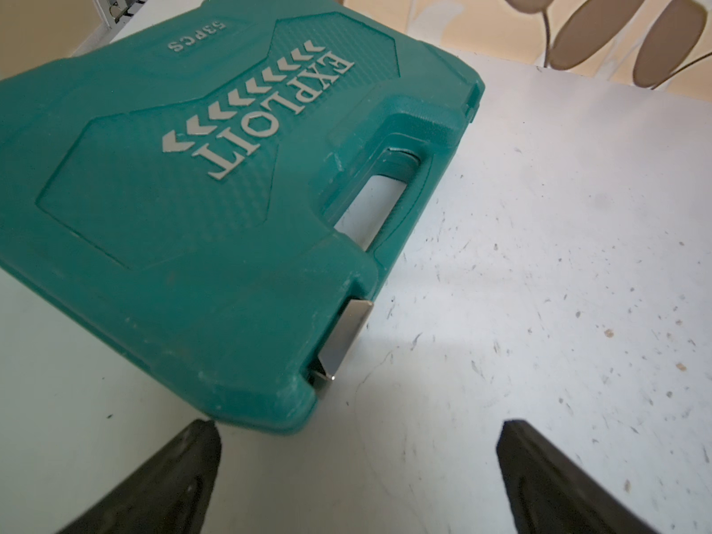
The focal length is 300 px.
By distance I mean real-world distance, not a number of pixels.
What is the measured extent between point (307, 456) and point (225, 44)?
20.3 cm

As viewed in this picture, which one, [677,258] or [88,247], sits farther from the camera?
[677,258]

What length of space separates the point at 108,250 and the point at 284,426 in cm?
8.1

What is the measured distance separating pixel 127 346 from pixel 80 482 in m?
0.066

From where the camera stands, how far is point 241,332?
95 millimetres

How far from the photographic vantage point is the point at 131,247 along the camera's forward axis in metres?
0.104

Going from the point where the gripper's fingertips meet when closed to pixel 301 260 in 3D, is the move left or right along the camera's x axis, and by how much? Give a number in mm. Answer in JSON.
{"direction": "left", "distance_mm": 22}

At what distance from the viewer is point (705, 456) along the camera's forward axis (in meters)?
0.152

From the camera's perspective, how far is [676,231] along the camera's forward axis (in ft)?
0.784

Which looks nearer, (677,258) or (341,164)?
(341,164)

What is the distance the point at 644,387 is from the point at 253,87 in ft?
0.862

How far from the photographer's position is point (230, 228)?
0.113 meters

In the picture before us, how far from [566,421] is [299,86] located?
8.42 inches

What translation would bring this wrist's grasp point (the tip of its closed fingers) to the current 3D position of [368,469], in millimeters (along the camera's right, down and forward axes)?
(4, 31, 32)

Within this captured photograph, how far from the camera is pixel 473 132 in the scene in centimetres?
26.5

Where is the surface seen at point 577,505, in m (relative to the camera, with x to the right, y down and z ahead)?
(0.047, 0.047, 0.062)

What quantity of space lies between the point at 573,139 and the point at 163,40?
33.8 centimetres

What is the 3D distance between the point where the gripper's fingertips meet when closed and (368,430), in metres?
0.044

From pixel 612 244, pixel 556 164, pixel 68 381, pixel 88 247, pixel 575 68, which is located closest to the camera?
pixel 88 247

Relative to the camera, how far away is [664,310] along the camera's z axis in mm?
196

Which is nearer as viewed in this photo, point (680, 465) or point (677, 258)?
point (680, 465)

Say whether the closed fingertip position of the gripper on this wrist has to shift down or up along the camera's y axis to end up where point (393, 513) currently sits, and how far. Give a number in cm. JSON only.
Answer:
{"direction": "down", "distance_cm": 4.4}

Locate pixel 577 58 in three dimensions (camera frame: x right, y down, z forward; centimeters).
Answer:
(28.3, -24.9, 37.4)

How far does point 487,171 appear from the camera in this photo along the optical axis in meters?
0.241

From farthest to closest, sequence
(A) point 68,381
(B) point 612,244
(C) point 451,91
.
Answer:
(B) point 612,244
(C) point 451,91
(A) point 68,381

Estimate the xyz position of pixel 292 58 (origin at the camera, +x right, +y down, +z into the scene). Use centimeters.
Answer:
(-3.7, -11.3, 17.3)

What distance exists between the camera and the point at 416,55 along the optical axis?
195 mm
